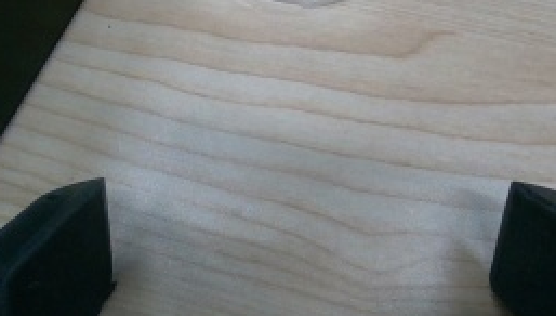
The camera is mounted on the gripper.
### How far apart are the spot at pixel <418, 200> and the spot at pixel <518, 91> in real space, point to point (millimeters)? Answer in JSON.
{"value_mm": 44}

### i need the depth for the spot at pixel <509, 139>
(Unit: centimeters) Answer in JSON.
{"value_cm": 12}

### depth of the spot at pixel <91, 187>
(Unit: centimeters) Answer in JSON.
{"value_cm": 8}

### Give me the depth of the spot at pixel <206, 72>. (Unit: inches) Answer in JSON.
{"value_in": 5}

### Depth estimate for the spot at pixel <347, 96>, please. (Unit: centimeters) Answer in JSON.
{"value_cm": 12}

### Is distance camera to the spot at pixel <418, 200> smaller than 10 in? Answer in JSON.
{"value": true}

